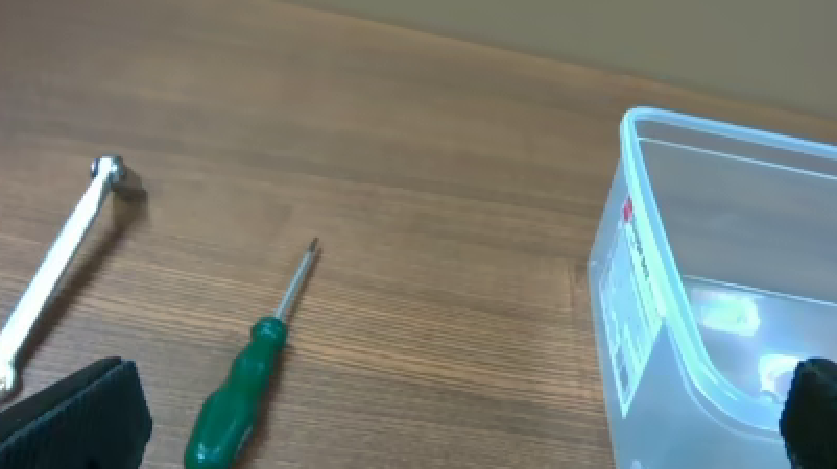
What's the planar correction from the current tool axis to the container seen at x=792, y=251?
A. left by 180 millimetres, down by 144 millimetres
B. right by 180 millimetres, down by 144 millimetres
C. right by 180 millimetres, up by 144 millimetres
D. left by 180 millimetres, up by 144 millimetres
B
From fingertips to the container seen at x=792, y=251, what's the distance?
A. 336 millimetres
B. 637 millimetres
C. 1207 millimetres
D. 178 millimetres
A
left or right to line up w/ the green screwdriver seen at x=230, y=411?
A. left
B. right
A
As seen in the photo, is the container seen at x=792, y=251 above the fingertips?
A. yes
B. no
A
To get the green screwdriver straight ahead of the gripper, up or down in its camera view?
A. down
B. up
A
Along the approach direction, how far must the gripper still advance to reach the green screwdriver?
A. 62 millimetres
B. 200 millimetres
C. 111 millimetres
C
